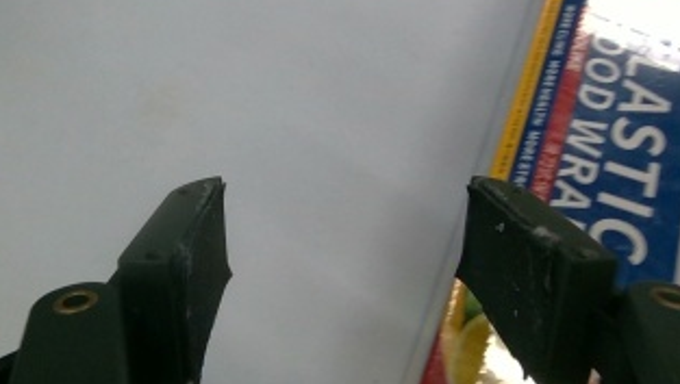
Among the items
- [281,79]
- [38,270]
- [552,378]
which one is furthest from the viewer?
[281,79]

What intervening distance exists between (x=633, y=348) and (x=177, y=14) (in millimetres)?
244

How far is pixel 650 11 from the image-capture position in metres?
0.19

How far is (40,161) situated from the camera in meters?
0.21

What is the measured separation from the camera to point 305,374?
0.546ft

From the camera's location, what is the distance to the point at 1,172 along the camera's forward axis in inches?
8.11

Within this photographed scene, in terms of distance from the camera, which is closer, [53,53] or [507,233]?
[507,233]

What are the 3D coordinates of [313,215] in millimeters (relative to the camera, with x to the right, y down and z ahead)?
(-11, 10, 192)

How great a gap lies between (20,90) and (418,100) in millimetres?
193

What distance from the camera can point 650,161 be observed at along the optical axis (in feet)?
0.55

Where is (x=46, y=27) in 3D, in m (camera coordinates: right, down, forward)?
(-0.155, -0.087, 0.242)

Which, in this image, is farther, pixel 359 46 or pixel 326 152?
pixel 359 46

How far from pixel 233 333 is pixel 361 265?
0.178ft

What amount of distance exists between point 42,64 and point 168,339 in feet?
0.73

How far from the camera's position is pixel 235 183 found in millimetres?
199

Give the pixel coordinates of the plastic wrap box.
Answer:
(641, 100)

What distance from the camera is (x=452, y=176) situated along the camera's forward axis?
198 millimetres

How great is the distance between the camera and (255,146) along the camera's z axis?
0.21 meters
